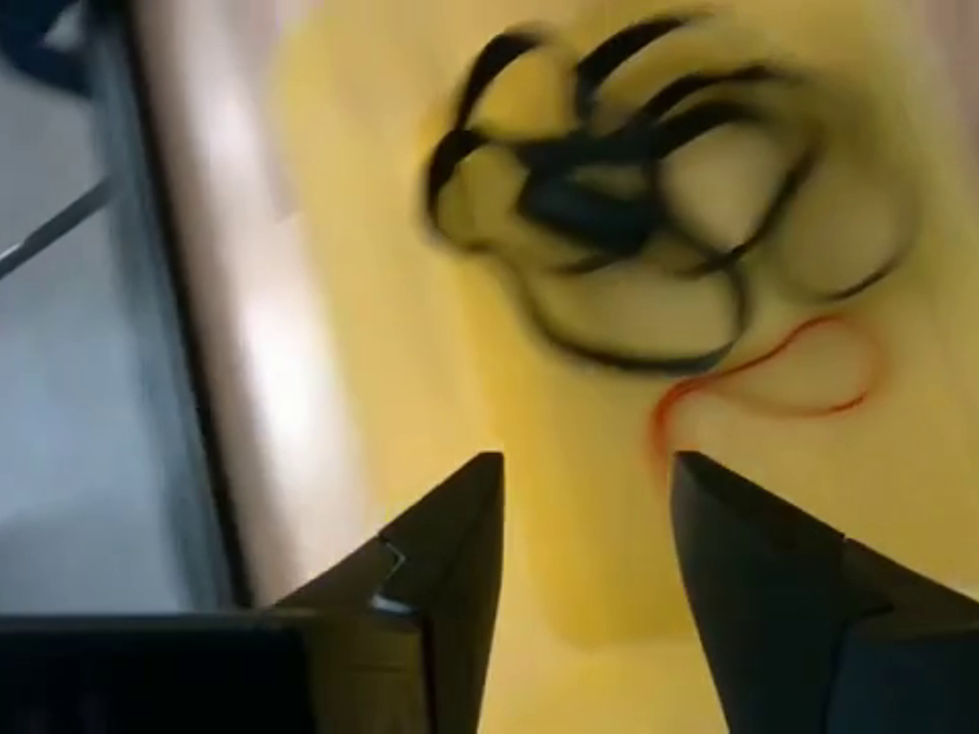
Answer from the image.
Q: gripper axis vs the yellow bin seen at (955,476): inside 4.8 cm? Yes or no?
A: no
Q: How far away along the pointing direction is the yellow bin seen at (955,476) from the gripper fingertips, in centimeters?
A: 6.7
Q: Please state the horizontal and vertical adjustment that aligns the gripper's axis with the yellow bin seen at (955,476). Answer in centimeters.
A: 10.6 right; 3.5 down
